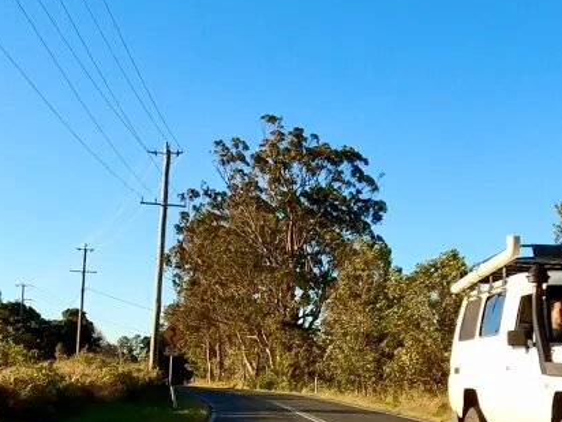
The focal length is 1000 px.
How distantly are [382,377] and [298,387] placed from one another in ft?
48.5

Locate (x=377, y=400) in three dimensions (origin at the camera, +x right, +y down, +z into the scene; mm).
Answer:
(3794, 7538, 39545)

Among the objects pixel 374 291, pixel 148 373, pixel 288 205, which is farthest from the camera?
pixel 288 205

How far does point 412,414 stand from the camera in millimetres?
28996

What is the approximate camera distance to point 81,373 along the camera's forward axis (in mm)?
30427

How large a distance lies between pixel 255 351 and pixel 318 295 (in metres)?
9.33

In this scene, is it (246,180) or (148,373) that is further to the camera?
(246,180)

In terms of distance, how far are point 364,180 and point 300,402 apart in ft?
72.9

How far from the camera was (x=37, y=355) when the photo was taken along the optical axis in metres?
44.9

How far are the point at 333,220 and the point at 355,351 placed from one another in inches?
456

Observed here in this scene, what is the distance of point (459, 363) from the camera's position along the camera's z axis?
12841 mm

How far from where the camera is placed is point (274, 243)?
186 feet

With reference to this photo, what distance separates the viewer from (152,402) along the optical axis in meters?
31.7

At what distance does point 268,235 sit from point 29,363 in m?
26.8

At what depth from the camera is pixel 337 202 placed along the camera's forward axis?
5578 centimetres

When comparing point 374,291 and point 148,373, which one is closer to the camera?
point 148,373

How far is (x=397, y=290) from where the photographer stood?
42.3m

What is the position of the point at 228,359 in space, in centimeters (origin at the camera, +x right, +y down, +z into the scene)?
(-407, 1148, 7638)

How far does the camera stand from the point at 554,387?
9121 millimetres

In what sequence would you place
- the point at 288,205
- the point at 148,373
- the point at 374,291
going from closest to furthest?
1. the point at 148,373
2. the point at 374,291
3. the point at 288,205

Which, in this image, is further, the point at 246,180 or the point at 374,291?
the point at 246,180

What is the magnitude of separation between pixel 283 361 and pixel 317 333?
3.88 metres

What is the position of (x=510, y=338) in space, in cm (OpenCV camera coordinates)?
(230, 128, 1016)
